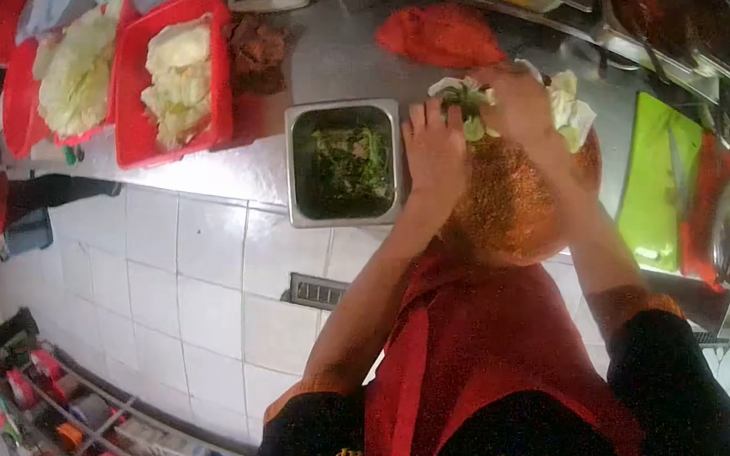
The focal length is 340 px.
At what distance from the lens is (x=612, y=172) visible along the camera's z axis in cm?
50.3

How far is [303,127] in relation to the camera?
53.5 centimetres

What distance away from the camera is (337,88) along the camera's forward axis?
549 mm

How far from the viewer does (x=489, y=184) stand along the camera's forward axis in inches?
20.32

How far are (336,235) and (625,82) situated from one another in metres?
1.24

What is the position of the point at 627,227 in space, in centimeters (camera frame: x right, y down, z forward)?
(49.7, -0.4, 51.5)

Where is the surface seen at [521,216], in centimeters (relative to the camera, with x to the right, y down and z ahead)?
(25.2, -2.0, 51.4)

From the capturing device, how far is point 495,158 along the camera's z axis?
1.685 ft

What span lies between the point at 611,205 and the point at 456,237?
31.4 cm

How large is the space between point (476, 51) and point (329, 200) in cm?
34.2

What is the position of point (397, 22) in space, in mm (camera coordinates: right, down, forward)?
(46, -333, 482)

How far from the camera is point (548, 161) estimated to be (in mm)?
330

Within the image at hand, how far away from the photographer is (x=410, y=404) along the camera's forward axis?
9.61 inches

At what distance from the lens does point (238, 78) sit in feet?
1.74

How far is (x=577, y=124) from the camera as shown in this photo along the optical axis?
0.46m
